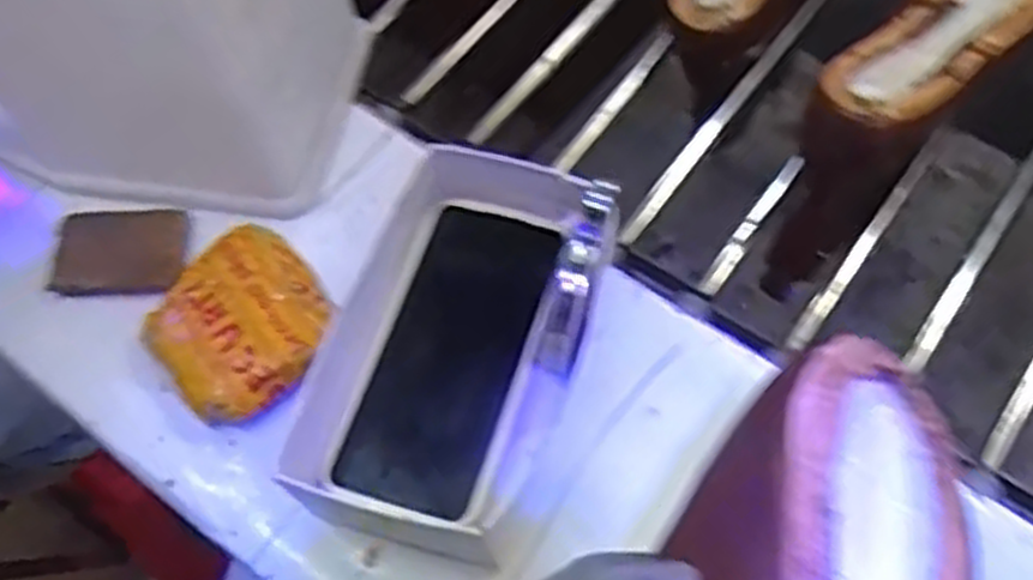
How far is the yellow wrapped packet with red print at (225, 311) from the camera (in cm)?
49.1
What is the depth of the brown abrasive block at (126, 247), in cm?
52.2
